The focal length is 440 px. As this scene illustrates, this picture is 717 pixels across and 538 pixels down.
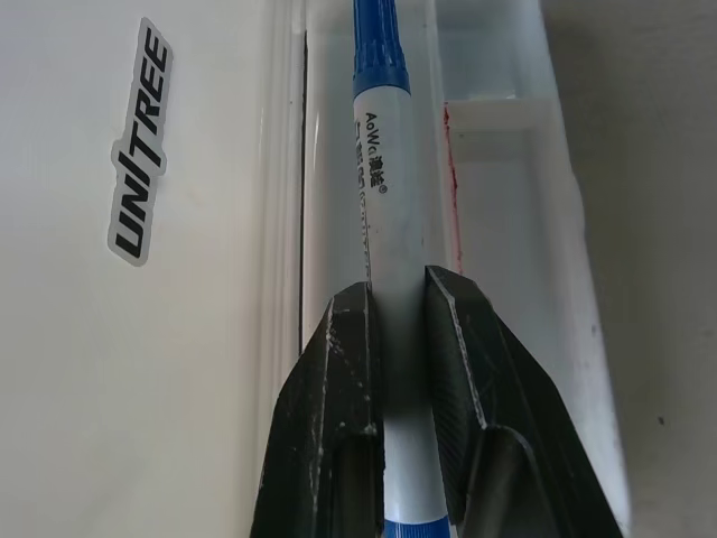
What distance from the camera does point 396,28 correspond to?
102 millimetres

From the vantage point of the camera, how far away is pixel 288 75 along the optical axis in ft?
0.459

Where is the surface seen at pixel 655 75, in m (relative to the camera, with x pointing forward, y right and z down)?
(0.162, 0.110, -0.073)

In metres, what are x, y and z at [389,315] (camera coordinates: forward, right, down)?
(0.087, 0.006, 0.009)

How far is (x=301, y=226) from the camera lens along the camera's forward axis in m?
0.126

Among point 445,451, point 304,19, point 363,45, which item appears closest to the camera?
point 445,451

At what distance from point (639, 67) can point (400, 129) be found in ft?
0.414

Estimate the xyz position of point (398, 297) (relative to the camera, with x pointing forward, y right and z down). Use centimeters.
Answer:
(8.8, 0.8, 0.5)

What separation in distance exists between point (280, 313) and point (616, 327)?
100mm

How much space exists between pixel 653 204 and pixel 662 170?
0.046 ft

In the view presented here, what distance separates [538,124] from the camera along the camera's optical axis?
15.6cm

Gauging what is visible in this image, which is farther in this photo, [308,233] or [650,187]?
[650,187]

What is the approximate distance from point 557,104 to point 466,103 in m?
0.033

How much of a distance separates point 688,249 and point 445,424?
118 mm

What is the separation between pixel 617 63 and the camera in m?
0.164

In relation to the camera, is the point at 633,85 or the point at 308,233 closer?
the point at 308,233

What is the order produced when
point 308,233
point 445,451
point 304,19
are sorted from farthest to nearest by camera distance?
point 304,19
point 308,233
point 445,451

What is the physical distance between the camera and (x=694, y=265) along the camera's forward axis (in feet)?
0.457

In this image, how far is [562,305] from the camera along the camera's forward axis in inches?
5.32

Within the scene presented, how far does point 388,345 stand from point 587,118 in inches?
4.89

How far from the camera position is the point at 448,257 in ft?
0.455

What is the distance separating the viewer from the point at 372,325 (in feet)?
0.246

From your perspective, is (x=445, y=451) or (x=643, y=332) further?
(x=643, y=332)
